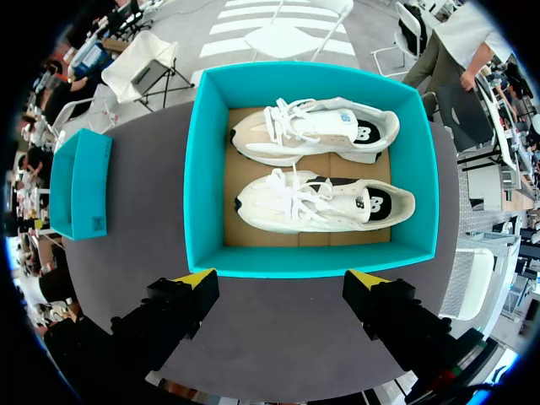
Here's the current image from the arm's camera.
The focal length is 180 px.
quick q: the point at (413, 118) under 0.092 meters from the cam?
no
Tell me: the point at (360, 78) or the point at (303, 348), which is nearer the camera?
the point at (360, 78)
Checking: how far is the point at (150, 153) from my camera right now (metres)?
0.334 meters
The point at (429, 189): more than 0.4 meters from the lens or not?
no
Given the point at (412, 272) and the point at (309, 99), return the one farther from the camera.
the point at (412, 272)
